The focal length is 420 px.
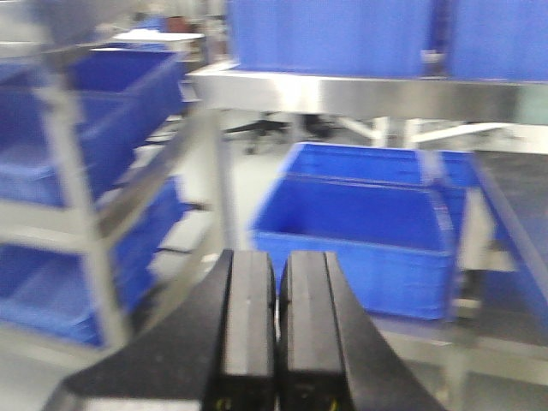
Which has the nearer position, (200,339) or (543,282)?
(200,339)

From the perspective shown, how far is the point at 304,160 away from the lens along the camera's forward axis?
1.420 metres

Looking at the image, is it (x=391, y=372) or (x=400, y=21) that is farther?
(x=400, y=21)

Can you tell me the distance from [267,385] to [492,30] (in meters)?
0.701

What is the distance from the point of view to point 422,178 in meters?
1.376

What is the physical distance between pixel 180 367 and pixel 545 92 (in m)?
0.679

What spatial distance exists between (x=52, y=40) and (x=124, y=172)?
0.365 metres

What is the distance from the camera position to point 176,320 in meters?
0.081

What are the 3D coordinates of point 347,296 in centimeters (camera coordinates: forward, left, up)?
(9.3, -1.8, -2.4)

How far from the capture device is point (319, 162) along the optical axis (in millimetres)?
1419

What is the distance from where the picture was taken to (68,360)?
1.077 meters

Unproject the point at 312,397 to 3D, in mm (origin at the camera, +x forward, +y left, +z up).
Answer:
(74, -8, -37)

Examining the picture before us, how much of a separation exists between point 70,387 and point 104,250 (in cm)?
89.2

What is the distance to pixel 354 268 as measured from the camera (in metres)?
0.845

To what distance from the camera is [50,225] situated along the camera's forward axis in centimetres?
88.4

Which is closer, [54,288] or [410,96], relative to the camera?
[410,96]

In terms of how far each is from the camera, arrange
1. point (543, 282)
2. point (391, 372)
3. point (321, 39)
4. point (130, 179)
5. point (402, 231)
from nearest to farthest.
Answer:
point (391, 372), point (543, 282), point (321, 39), point (130, 179), point (402, 231)

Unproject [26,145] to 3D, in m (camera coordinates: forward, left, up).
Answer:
(0.941, 0.525, 0.091)

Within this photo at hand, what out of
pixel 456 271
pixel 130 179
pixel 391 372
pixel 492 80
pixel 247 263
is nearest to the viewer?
pixel 391 372

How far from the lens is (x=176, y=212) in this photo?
4.689 feet

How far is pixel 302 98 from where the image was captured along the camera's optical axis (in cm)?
66.7

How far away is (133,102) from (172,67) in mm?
207

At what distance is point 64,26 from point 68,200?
33.5 centimetres
